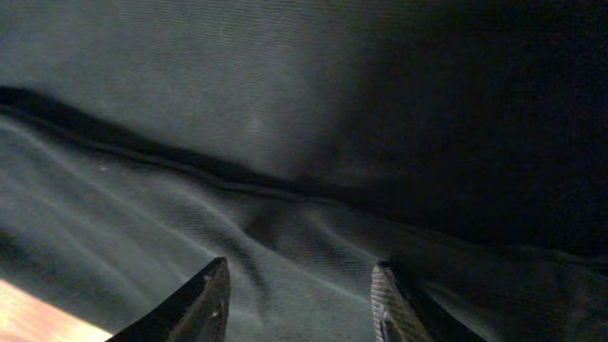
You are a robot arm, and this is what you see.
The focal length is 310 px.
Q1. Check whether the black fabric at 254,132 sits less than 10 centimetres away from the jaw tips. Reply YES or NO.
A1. YES

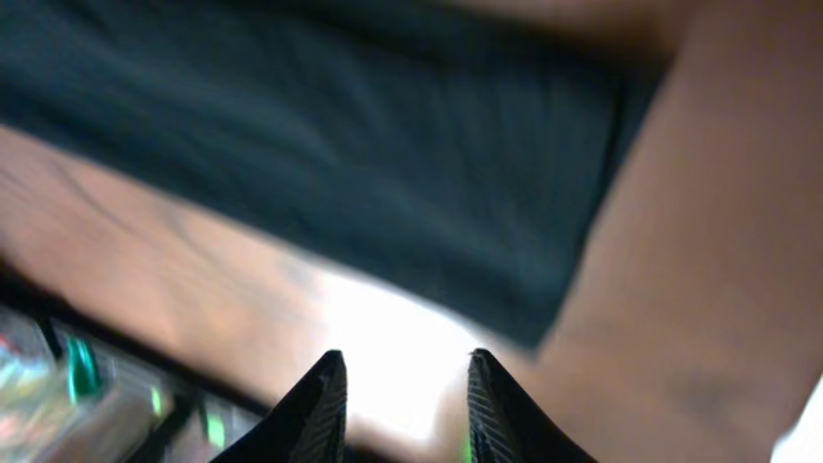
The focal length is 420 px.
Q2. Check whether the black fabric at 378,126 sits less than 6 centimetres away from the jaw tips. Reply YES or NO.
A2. NO

